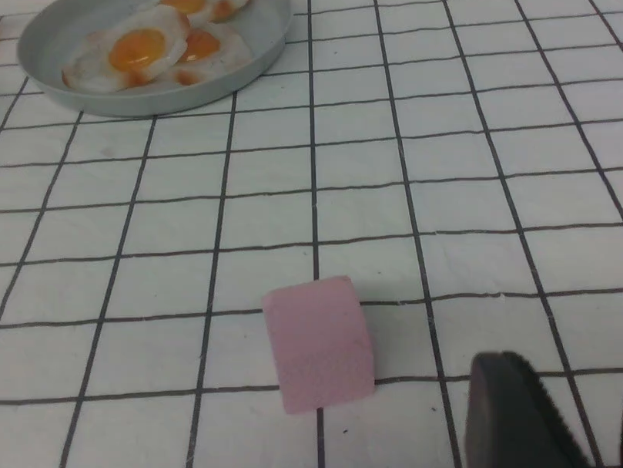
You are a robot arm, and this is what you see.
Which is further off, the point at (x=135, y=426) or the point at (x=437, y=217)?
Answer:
point at (x=437, y=217)
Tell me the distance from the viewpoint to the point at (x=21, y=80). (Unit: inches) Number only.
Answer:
18.7
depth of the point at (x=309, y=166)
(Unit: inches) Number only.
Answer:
14.8
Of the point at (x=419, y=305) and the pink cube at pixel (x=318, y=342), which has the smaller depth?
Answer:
pink cube at pixel (x=318, y=342)
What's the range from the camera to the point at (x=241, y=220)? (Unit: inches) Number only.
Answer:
13.7
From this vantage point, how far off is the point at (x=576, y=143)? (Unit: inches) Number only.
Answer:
14.5
